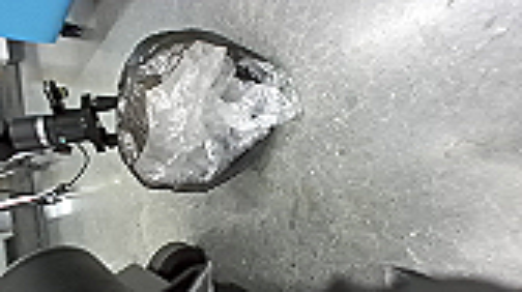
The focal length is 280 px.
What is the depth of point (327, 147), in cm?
45.0
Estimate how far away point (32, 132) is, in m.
0.501
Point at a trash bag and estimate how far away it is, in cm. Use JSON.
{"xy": [206, 97], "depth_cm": 39.9}
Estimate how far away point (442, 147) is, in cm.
34.6
